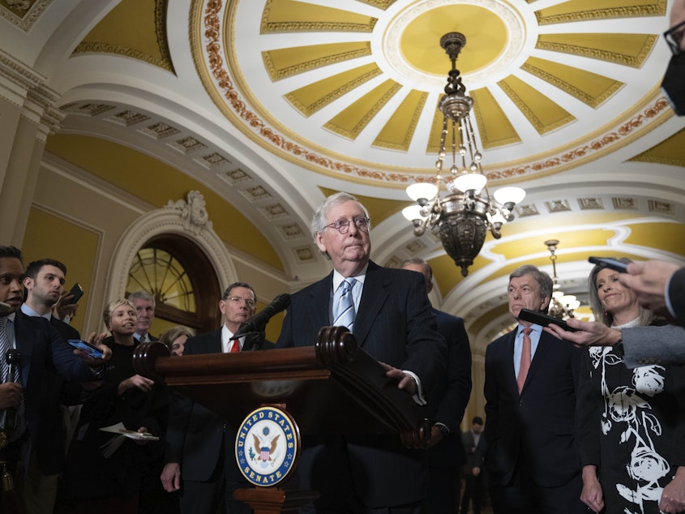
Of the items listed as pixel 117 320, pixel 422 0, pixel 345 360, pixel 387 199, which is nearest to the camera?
pixel 345 360

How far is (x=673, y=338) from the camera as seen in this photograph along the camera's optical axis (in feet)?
5.53

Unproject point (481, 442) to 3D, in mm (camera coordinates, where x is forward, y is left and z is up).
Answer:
(5008, -1182, -1571)

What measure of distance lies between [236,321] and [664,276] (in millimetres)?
2262

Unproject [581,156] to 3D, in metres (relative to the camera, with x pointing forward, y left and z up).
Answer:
(7.64, -3.09, 1.29)

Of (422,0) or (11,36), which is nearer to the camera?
(11,36)

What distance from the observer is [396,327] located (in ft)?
5.32

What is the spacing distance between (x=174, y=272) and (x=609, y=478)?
22.0 feet

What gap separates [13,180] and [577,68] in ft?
18.4

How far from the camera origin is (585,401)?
2.30m

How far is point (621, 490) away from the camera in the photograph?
209cm

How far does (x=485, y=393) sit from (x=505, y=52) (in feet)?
15.0

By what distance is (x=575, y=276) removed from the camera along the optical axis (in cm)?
1213

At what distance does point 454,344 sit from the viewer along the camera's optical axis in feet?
8.98

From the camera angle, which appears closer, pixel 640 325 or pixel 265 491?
pixel 265 491

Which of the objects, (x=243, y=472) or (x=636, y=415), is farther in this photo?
(x=636, y=415)

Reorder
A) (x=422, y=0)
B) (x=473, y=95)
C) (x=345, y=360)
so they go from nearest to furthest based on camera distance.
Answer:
1. (x=345, y=360)
2. (x=422, y=0)
3. (x=473, y=95)

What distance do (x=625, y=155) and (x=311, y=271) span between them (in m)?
4.78

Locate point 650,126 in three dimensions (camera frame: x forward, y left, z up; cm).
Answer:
(696, -363, 154)

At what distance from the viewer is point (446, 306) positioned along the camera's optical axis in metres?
12.4

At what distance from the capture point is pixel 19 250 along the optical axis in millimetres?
2705

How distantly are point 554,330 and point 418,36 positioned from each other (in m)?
4.99

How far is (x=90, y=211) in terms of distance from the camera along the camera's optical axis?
20.8ft
